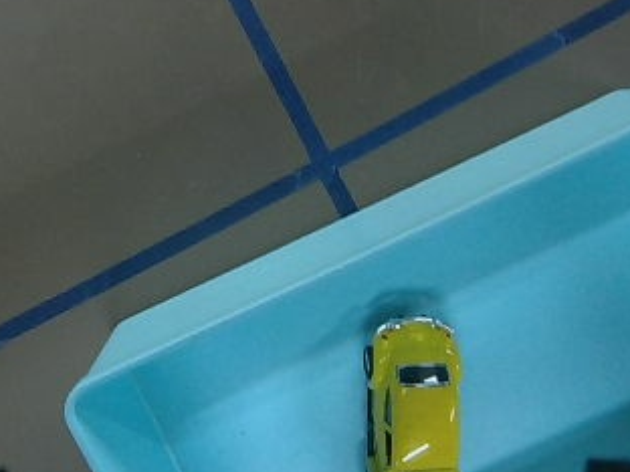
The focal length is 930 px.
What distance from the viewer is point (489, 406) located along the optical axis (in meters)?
0.528

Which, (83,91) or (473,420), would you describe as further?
(473,420)

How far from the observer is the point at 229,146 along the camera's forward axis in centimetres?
48.2

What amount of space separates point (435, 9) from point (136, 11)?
153 mm

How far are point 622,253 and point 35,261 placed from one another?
311mm

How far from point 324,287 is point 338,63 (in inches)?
4.67

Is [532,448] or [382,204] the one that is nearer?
[382,204]

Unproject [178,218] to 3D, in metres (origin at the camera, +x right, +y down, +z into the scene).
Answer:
(-0.072, -0.009, 0.488)

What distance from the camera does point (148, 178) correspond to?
481mm

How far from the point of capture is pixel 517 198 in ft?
1.651

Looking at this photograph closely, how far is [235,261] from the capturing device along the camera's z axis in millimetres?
496

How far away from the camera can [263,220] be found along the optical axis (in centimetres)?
49.3

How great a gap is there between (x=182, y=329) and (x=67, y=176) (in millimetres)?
121

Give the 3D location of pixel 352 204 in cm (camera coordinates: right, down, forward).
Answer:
(1.9, -1.7, 49.6)

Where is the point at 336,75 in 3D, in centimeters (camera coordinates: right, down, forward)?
(1.1, -8.3, 48.0)

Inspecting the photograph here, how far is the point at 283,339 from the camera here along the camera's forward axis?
1.663ft

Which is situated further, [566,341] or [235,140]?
[566,341]

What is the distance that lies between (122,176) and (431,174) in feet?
0.531

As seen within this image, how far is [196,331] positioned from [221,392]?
12.0 cm

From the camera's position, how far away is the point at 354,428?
523 millimetres

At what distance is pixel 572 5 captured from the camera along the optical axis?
0.485m
